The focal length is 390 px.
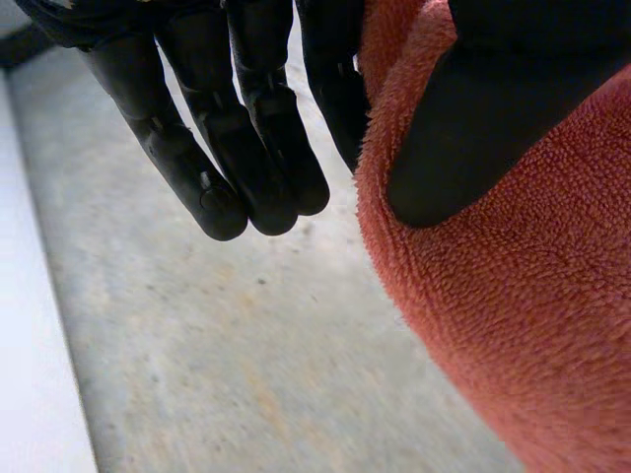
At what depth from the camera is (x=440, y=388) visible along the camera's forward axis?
0.43 m
